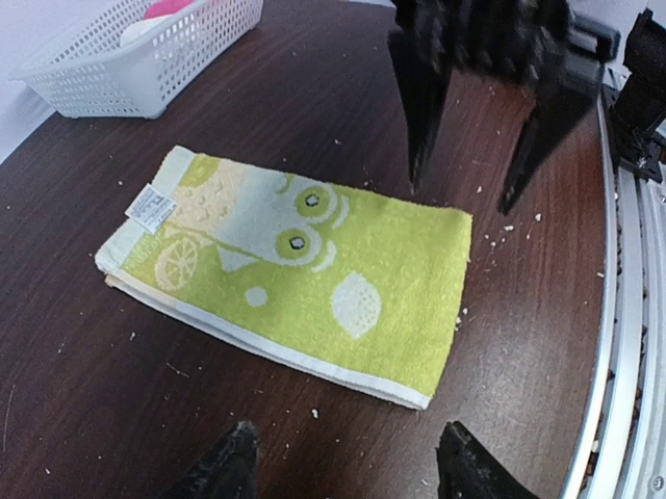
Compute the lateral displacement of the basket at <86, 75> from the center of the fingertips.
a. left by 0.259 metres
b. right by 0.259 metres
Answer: a
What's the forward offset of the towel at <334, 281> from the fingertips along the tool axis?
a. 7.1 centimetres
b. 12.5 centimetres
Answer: b
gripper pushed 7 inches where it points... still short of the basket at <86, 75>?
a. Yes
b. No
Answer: a
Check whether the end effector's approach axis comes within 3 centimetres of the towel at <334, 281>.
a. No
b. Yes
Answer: b
